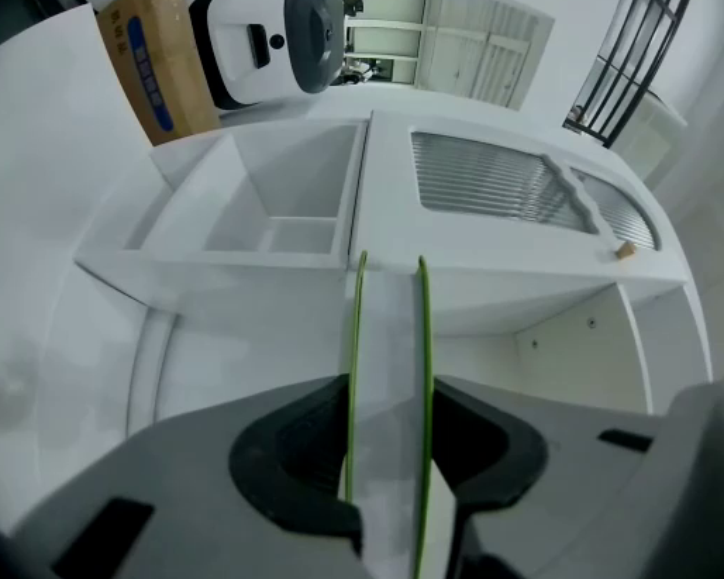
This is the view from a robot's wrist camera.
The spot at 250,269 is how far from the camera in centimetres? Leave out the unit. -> 18.9
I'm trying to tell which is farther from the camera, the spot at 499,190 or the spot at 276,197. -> spot at 276,197
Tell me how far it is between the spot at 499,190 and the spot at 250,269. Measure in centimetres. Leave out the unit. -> 29.0
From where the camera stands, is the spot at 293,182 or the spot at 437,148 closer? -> spot at 437,148
